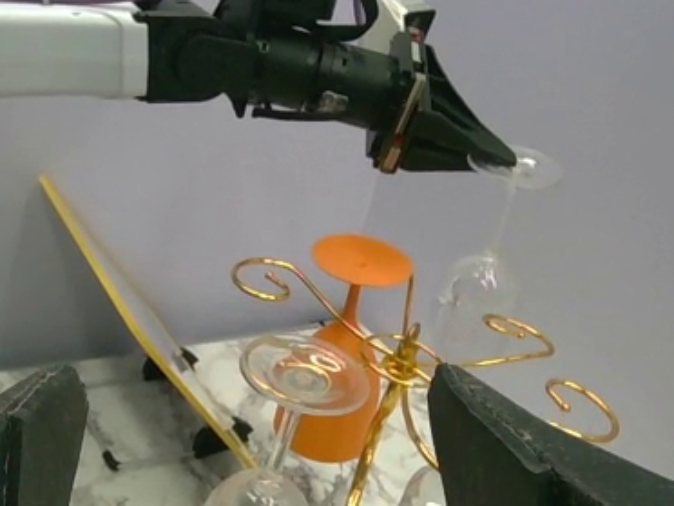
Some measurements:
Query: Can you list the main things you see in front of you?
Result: Wine glasses, a curled metal rack, a leaning board, a robot arm and gripper fingers
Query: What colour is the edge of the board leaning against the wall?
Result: Yellow
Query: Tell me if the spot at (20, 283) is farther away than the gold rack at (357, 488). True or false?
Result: True.
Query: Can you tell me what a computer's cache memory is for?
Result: It keeps frequently used data close to the processor so it can be reached quickly.
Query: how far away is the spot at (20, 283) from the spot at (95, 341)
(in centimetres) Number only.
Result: 14.5
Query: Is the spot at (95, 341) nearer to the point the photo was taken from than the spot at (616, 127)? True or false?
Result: False.
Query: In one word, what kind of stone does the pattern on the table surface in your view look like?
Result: Marble
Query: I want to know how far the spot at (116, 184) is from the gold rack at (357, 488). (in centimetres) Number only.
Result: 50.6
